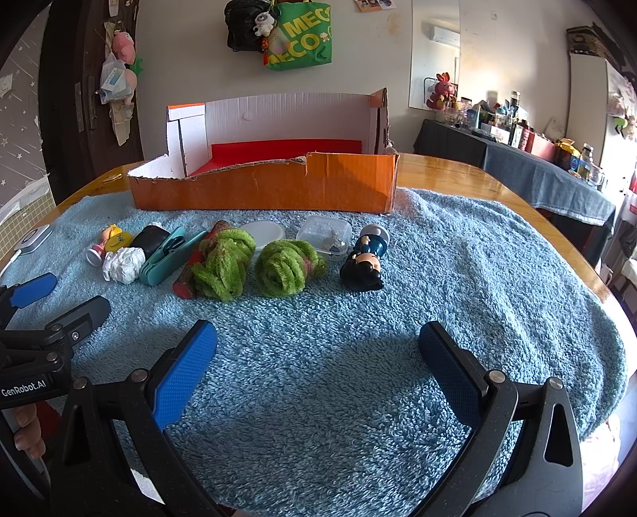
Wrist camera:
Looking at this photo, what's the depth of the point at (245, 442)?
3.0 in
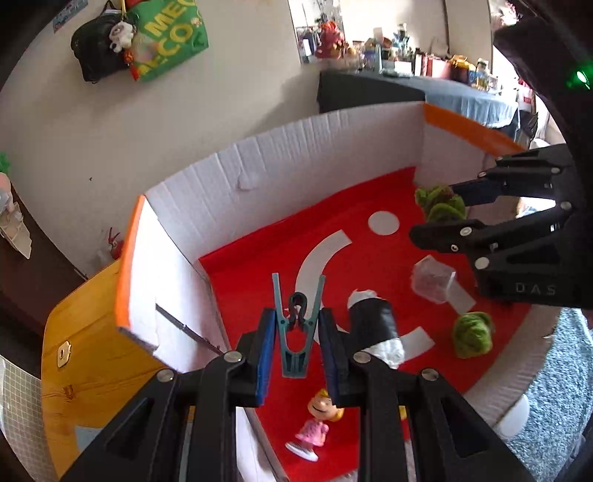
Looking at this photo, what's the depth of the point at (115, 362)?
6.8 in
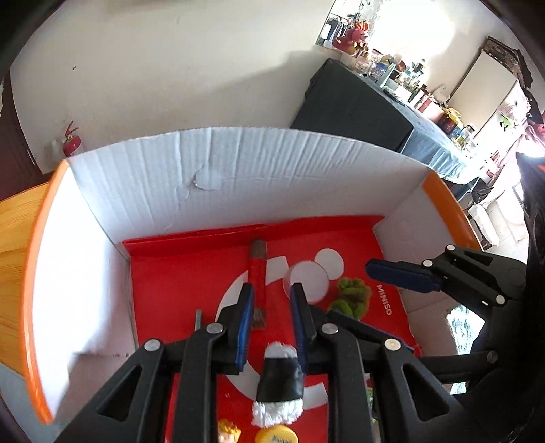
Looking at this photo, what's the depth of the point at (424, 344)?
6.5 in
